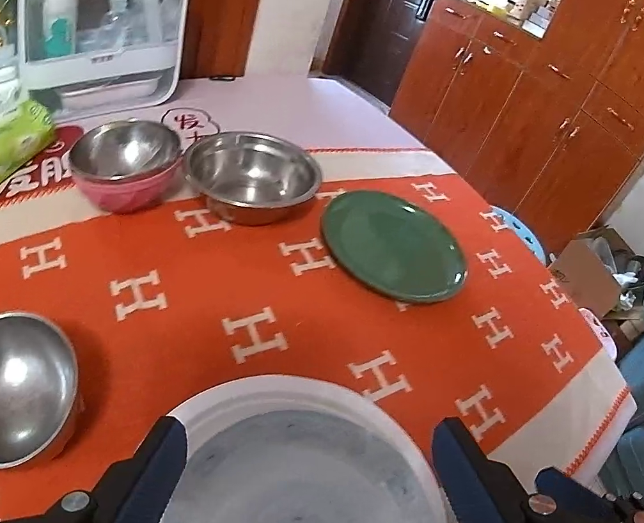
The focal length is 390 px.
Please report the distance between the lens and point (133, 199). ~0.35 meters.
Which of these is closer to the viewer: point (508, 394) or point (612, 259)? Point (508, 394).
Of point (571, 293) and point (379, 347), which is a longer way from the camera? Point (571, 293).
Estimate depth: point (545, 57). ~1.46 meters.
Estimate the camera's range to point (557, 159). ~1.56 meters.
